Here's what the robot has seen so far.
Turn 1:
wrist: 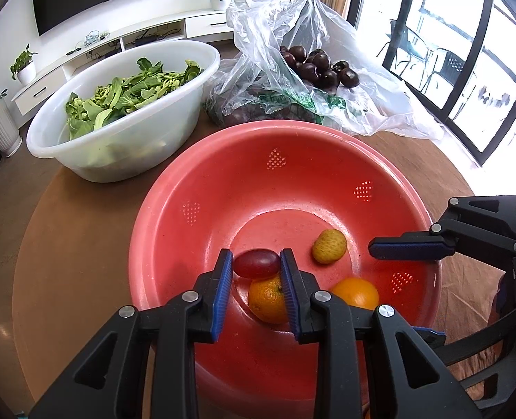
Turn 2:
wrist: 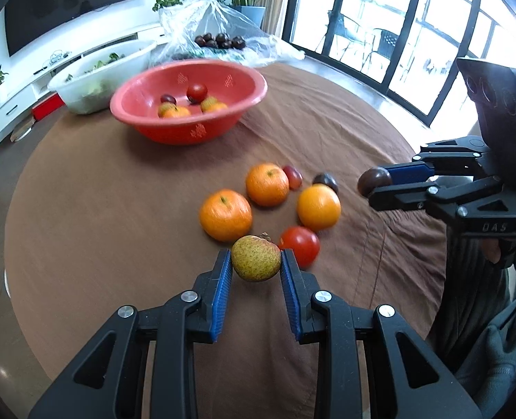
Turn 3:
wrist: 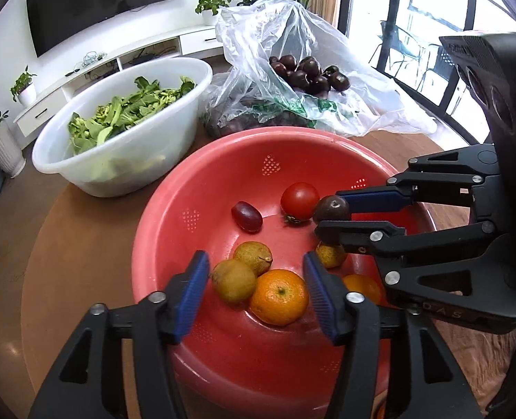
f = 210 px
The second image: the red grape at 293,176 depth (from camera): 204 millimetres
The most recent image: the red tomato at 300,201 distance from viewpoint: 163 millimetres
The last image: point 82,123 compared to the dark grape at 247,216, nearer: the dark grape at 247,216
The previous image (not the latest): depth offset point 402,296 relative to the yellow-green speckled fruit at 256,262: 47 millimetres
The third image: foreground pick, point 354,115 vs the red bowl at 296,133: the red bowl at 296,133
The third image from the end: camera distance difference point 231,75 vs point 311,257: 32 millimetres
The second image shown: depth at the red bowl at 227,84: 278 millimetres
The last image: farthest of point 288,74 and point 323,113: point 288,74
